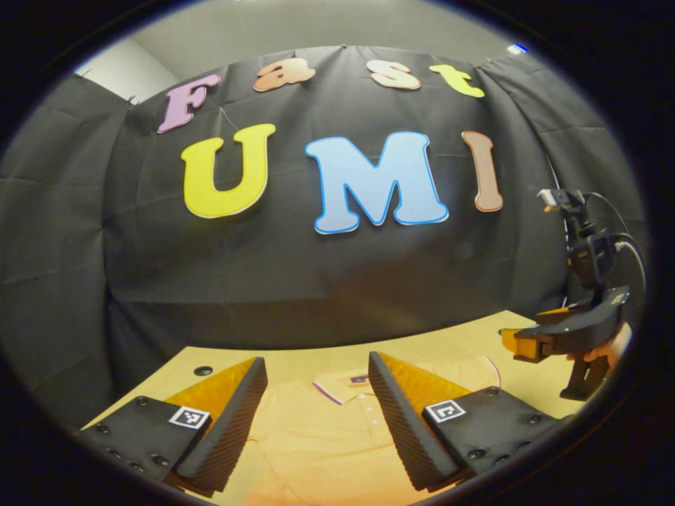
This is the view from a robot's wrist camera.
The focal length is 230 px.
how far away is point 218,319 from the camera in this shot From where the picture was taken, point 218,319 is about 24.0 inches away.
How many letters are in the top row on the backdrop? There are four letters in the top row.
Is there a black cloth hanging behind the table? Yes, a black cloth hangs behind the table.
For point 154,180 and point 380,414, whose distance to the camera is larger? Of the two, point 154,180 and point 380,414, the farther is point 154,180.
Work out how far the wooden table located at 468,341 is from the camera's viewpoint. The wooden table located at 468,341 has a depth from the camera of 20.5 inches.
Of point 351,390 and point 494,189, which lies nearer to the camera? Of point 351,390 and point 494,189, the one in front from the camera's view is point 351,390.
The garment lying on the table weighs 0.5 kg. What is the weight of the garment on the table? 0.5 kg
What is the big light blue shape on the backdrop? It is the letter M.
